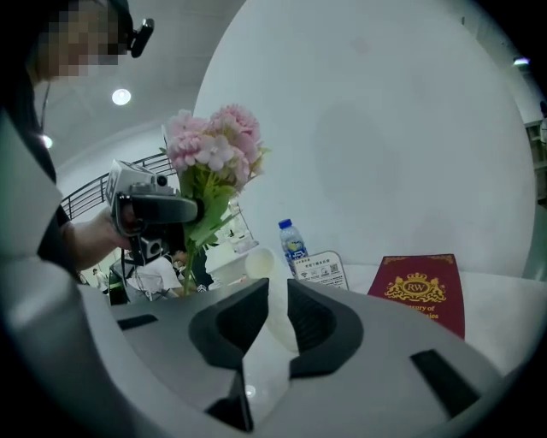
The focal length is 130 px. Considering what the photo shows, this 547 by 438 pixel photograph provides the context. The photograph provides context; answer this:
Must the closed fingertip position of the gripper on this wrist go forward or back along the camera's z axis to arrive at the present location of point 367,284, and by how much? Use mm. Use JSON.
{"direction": "forward", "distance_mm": 155}

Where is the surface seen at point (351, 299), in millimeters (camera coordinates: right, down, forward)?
(48, 53, 64)

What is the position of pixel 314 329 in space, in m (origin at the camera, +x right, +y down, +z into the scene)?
(0.026, 0.076, 0.067)

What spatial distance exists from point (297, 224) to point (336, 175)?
278 millimetres

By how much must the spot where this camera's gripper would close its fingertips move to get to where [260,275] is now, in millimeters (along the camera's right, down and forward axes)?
(-14, 37, 74)

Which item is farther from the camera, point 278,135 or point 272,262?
point 278,135

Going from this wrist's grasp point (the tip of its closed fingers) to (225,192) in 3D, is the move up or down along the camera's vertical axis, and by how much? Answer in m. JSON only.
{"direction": "up", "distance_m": 0.076}

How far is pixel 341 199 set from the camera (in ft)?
1.137

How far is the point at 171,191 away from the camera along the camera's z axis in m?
0.177

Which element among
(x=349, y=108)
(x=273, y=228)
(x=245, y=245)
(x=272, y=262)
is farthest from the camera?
(x=245, y=245)

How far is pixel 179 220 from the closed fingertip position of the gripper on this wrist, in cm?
10.2

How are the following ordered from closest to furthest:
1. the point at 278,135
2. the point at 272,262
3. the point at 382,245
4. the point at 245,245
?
1. the point at 272,262
2. the point at 382,245
3. the point at 278,135
4. the point at 245,245

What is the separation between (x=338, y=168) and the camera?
32.0 cm

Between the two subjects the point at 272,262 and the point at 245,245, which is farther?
the point at 245,245

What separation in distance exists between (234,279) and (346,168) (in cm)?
100.7

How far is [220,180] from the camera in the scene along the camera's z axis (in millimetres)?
117

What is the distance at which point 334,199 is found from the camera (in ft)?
1.200

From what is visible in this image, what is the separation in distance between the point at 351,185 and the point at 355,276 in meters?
0.258

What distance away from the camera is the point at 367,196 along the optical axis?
28.1cm

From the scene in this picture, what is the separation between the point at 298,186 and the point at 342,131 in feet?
0.785

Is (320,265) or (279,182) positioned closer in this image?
(320,265)

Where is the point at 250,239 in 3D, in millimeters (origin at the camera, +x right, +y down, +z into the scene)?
(-201, 213, 1064)

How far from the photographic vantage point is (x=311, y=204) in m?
0.448

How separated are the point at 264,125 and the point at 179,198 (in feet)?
1.781

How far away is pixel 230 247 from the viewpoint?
4.190ft

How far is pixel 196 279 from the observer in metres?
1.616

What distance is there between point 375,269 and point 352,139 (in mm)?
355
